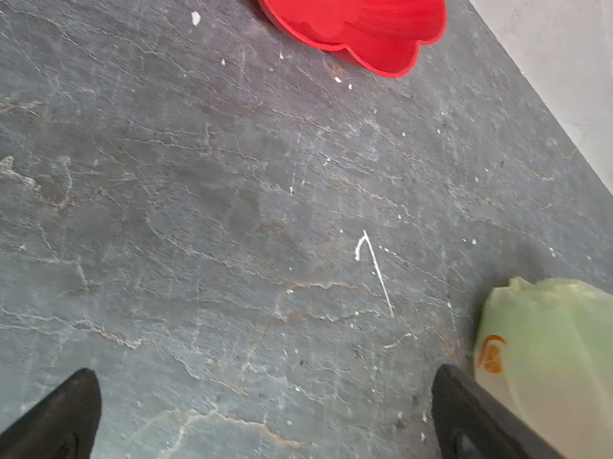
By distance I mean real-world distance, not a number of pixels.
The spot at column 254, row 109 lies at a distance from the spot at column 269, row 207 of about 7 centimeters.
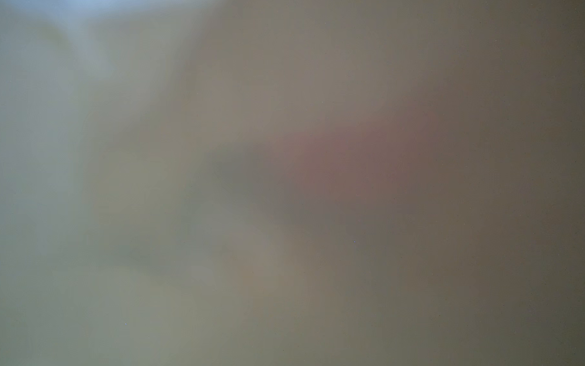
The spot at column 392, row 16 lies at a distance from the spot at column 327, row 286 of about 16 centimeters.
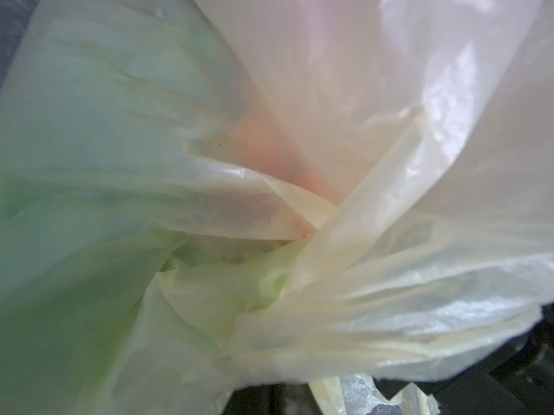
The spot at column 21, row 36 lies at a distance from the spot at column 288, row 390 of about 17 centimeters.
